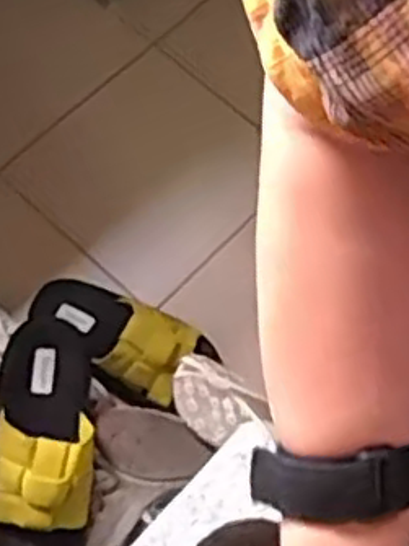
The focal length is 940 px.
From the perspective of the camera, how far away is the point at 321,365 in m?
0.33

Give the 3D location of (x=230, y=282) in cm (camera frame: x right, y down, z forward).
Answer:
(3.6, 1.2, 127.6)

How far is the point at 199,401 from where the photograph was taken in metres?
1.13

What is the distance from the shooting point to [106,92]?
1429 millimetres

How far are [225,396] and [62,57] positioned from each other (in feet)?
2.02

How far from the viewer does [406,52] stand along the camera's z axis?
22.7 cm

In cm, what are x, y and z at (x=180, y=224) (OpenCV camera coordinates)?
(-3.4, -7.0, 131.7)

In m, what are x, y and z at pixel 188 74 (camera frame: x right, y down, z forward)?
(-0.026, -0.310, 1.440)

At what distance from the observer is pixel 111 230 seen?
131.7 cm

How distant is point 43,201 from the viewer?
4.430ft

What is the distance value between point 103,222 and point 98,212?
0.65 inches

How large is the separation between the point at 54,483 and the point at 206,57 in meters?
0.73

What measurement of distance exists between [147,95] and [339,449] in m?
1.15

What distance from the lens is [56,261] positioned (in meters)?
1.29

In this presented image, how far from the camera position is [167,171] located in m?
1.36

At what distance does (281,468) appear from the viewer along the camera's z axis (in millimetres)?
359

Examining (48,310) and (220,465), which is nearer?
(220,465)

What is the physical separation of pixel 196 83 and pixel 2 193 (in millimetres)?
335

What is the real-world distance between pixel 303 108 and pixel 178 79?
1.18 metres
